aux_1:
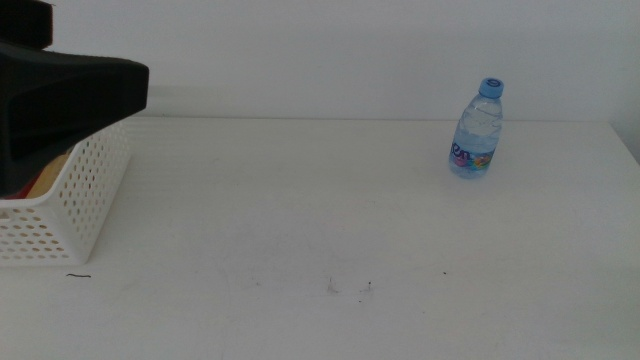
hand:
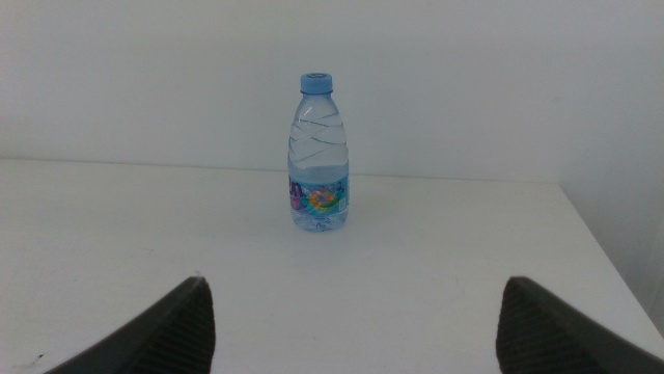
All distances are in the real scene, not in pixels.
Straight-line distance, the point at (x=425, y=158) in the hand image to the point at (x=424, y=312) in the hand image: 27.7 cm.
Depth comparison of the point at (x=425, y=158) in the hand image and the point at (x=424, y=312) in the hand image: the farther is the point at (x=425, y=158) in the hand image.
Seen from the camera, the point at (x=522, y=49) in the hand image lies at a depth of 55.3 cm.
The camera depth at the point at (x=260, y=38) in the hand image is 58.5 cm.
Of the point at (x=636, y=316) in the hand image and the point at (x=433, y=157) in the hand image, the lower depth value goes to the point at (x=636, y=316) in the hand image.
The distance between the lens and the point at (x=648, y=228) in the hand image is 62.8 cm.
